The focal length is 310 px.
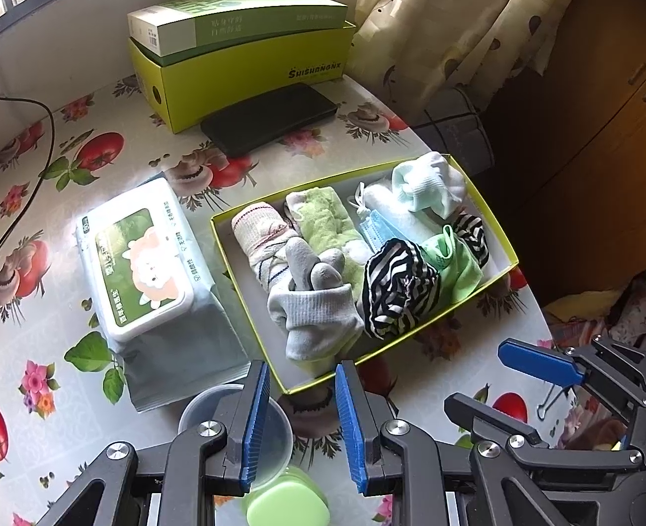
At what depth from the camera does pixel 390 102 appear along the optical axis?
0.498 m

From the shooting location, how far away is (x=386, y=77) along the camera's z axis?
43.0 centimetres

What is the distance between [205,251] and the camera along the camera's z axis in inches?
10.30

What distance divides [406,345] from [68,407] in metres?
0.314

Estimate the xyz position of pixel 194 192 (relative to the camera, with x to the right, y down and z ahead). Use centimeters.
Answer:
(-12.9, -7.4, 28.5)

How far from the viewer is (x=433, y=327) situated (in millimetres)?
277

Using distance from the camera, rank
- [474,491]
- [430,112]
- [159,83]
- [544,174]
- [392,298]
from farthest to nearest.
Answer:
1. [544,174]
2. [430,112]
3. [159,83]
4. [392,298]
5. [474,491]

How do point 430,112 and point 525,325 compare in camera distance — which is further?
point 430,112

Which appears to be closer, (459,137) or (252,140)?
(252,140)

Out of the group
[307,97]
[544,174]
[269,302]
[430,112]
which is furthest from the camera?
[544,174]

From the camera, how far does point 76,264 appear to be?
0.747 ft

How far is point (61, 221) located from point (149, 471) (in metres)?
0.317

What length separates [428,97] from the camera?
459 mm

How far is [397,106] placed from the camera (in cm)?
49.3

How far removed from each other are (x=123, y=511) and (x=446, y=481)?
0.083 m

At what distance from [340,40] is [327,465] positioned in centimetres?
49.7

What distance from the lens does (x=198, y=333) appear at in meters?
0.184

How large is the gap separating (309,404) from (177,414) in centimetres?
10.8

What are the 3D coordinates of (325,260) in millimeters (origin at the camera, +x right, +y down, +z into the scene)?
(2, -2, 213)

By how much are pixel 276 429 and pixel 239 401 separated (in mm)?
92

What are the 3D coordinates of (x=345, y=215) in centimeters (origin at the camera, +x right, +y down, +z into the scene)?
(2.0, -4.2, 27.0)

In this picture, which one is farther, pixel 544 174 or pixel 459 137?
pixel 544 174

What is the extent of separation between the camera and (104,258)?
17.5 cm
